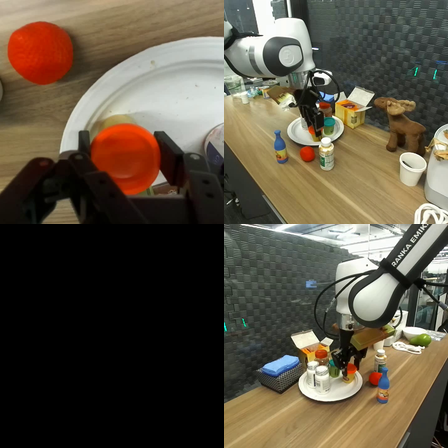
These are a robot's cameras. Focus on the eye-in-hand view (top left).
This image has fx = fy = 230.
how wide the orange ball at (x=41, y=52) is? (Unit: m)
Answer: Something like 0.043 metres.
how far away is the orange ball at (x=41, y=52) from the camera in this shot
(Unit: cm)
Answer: I'd say 14.3 centimetres.
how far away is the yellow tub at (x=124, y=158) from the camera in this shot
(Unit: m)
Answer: The yellow tub at (x=124, y=158) sits about 0.158 metres away.
